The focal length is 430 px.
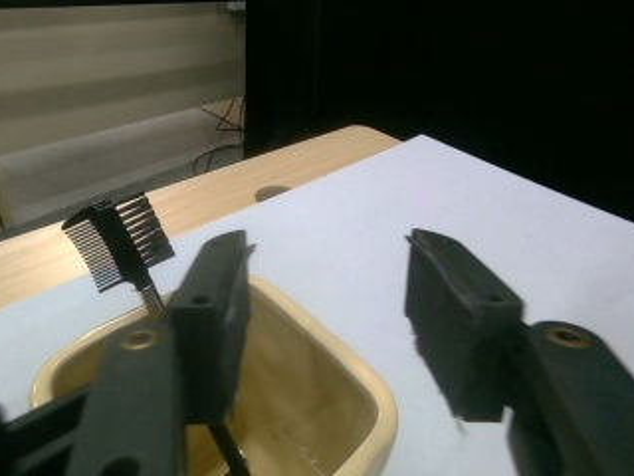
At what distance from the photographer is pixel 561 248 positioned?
0.408m

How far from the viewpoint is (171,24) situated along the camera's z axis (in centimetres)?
136.0

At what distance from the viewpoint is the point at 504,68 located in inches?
38.19

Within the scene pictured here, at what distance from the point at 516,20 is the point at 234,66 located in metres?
1.058

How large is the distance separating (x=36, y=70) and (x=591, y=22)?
1.304 m

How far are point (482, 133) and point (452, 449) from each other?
960 mm

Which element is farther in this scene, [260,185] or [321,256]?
[260,185]

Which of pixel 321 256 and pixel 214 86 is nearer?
pixel 321 256

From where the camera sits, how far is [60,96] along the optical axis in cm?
119.2

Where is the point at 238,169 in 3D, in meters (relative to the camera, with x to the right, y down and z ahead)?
(-0.089, -0.078, 0.483)

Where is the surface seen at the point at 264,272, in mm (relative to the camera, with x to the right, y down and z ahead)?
(-40, 26, 321)

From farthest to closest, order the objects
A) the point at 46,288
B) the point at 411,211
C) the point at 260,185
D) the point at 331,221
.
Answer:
the point at 260,185, the point at 411,211, the point at 331,221, the point at 46,288

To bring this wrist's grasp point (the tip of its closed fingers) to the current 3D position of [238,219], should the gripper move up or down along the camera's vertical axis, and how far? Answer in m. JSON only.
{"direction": "up", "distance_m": 0.024}

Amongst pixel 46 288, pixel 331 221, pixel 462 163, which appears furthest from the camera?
pixel 462 163

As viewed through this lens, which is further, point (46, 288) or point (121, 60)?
point (121, 60)

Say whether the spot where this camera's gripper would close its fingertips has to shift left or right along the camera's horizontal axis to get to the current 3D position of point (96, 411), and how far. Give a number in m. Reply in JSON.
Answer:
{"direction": "left", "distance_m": 0.030}

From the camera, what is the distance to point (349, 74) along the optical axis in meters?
1.306

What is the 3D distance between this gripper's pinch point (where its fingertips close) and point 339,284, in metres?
0.213

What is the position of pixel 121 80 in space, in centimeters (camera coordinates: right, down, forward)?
(-61.9, -50.0, 131.8)

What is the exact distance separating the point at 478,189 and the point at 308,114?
1.101 meters

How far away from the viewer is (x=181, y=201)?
417mm

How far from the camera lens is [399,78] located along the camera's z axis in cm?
118.2

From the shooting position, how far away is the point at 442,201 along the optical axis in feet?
1.471

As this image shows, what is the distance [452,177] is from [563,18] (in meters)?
0.602

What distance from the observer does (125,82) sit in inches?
52.40

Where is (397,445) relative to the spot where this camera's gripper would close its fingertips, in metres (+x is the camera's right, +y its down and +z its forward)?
(0.040, 0.102, 0.116)

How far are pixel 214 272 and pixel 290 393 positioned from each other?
0.332 ft
